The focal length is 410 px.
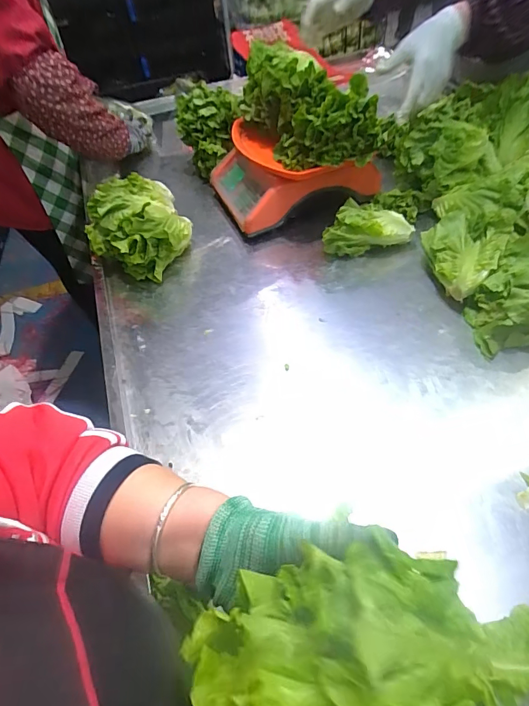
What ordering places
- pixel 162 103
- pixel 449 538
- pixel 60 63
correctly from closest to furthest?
pixel 449 538 → pixel 60 63 → pixel 162 103

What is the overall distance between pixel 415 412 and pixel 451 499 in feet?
0.36

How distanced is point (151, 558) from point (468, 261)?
0.56 meters

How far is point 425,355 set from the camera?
0.57 metres

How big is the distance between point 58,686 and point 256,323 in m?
0.52

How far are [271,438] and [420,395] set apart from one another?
20.2 centimetres

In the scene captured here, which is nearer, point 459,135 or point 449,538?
point 449,538

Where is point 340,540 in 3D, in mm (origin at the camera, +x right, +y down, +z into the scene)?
(44, 109, 235)

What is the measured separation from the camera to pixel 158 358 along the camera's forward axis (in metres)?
0.61

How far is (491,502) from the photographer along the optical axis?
0.44 metres

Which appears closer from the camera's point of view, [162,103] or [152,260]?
[152,260]

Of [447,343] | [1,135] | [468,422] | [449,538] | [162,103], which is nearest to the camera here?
[449,538]

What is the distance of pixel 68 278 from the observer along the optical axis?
4.239 ft

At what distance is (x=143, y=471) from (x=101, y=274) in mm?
538

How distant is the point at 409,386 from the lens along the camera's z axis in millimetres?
540

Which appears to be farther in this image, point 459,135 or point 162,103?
point 162,103

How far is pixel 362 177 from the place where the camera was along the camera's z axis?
0.89 m

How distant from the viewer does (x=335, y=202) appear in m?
0.80

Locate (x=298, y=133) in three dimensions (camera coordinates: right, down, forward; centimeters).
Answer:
(5.8, -38.1, 70.3)

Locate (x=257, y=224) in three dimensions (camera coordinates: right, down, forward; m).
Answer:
(-0.013, -0.244, 0.769)

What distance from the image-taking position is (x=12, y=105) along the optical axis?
2.776 feet

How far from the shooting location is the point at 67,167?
3.437 ft

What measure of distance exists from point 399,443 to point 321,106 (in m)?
0.54
